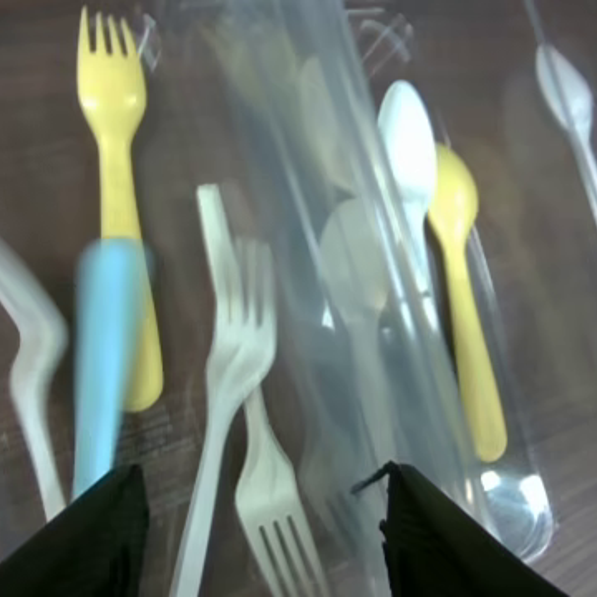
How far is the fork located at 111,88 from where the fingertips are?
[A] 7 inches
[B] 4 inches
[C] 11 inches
[A]
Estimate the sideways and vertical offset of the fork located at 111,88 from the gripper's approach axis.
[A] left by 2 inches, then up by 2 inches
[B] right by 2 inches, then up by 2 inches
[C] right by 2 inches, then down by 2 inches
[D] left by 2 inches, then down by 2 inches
[A]
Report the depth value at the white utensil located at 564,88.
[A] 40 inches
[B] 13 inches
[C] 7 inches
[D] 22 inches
[B]
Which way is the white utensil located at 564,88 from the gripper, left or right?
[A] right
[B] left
[A]
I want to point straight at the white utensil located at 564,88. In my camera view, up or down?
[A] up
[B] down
[A]
